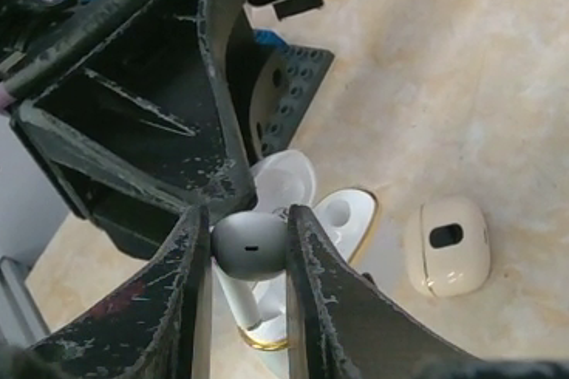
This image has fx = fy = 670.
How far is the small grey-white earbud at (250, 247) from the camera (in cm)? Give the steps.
Physical size ~ 1.5 cm
Opposite edges: (250, 212), (250, 280)
Apparent size = 280 - 212 = 68 px
Distance = focal length * physical size / apparent size = 670 * 1.5 / 68 = 14.8 cm
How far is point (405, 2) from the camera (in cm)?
49.0
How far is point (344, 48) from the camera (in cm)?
51.2
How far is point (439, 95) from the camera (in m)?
0.428
